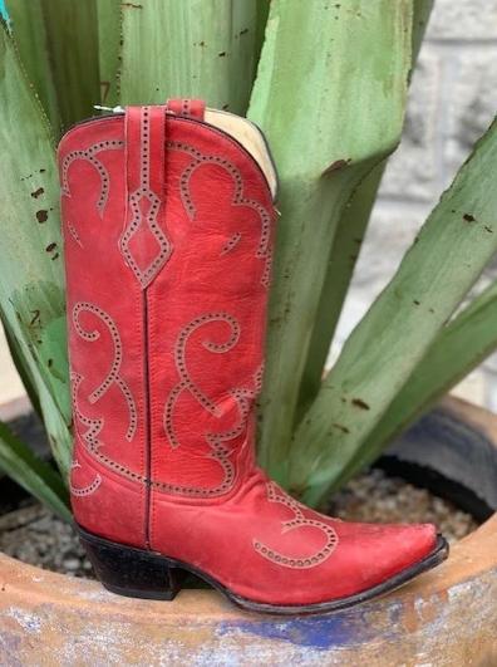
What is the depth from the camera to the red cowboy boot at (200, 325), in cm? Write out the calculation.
Opposite edges: (80, 122), (303, 612)
Physical size parallel to the image plane ≈ 32.9 cm
Size in the image = √((303 - 80)² + (612 - 122)²) = 538 px
Focal length ≈ 950 px
Depth = focal length × physical size / size in the image = 950 × 32.9 / 538 = 58.1 cm
